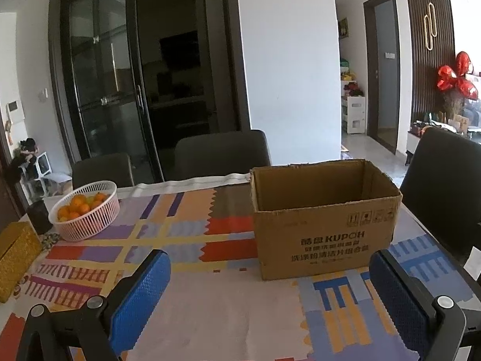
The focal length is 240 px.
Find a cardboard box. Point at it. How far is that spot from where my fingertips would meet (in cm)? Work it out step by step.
Where the fingertips would meet: at (269, 245), depth ≈ 13.1 cm
Cardboard box: at (326, 226), depth ≈ 34.0 cm
Forward = object depth − fingertip depth = 34.0 − 13.1 = 20.9 cm
Right of the fingertips ≈ 8.2 cm
Down from the fingertips ≈ 2.9 cm
Total distance = √(forward² + right² + down²) = √(20.9² + 8.2² + 2.9²) = 22.6 cm
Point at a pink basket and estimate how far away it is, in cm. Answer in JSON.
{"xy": [86, 212], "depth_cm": 52.0}
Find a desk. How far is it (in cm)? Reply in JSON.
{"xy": [214, 316], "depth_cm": 33.3}
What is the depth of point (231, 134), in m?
0.91
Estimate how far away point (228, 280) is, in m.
0.40
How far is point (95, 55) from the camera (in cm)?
127.4
